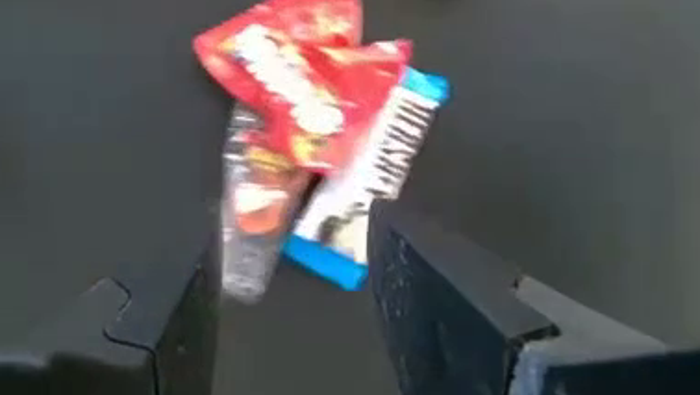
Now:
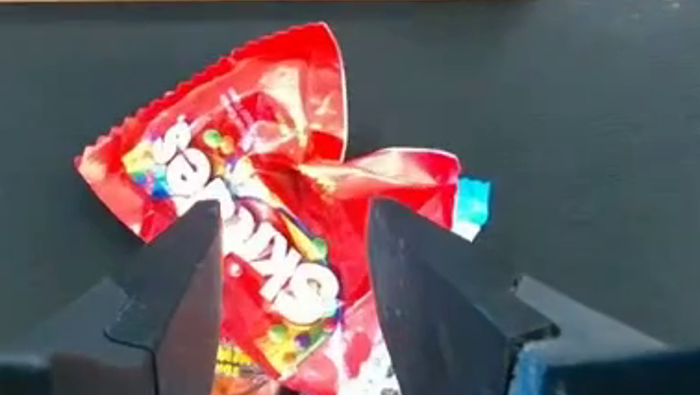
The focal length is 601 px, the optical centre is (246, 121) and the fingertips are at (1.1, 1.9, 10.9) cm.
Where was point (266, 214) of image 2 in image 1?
[301, 73]
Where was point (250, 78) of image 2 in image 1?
[301, 0]
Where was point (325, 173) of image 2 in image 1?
[338, 53]
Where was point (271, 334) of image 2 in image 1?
[296, 137]
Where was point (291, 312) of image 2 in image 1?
[310, 127]
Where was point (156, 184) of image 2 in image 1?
[238, 54]
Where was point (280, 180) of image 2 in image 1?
[312, 56]
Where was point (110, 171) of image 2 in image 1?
[211, 48]
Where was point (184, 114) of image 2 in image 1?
[259, 17]
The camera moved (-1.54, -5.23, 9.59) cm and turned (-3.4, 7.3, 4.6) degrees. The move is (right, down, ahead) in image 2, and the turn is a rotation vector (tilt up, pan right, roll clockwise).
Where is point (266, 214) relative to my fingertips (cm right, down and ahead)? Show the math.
Match in image 1: (301, 73)
Lens distortion: small
Corrected for the turn = (301, 73) rotated by (3.4, -7.3, -4.6) degrees = (219, 36)
Parallax in y = 36 - 214 = -178 px
Pixels from centre = 36 - 121 = -85 px
Depth = (focal length * move down - pixels from centre * move ahead) / parallax = (601 * (-5.23) - (-85) * 9.59) / (-178) = (-3143.23 - (-815.15)) / (-178) = -2328.08 / (-178) = 13.1 cm
Right of the camera = (x - centre x) * depth / focal length = (266 - 246) * 13.1 / 601 = 0.4 cm
Down from the camera = (y - centre y) * depth / focal length = (214 - 121) * 13.1 / 601 = 2.0 cm
Offset = (right, down, depth) - fingertips = (0.4, 2.0, 13.1) - (1.1, 1.9, 10.9) = (-0.7, 0.1, 2.2) cm
Between the fingers? no
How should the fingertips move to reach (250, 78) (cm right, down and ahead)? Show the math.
Match in image 1: (301, 0)
Lens distortion: small
Corrected for the turn = (301, 0) rotated by (3.4, -7.3, -4.6) degrees = (213, -38)
Parallax in y = -38 - 78 = -116 px
Pixels from centre = -38 - 121 = -159 px
Depth = (focal length * move down - pixels from centre * move ahead) / parallax = (601 * (-5.23) - (-159) * 9.59) / (-116) = (-3143.23 - (-1524.81)) / (-116) = -1618.42 / (-116) = 14.0 cm
Right of the camera = (x - centre x) * depth / focal length = (250 - 246) * 14.0 / 601 = 0.1 cm
Down from the camera = (y - centre y) * depth / focal length = (78 - 121) * 14.0 / 601 = -1.0 cm
Offset = (right, down, depth) - fingertips = (0.1, -1.0, 14.0) - (1.1, 1.9, 10.9) = (-1.0, -2.9, 3.1) cm
Between the fingers? no
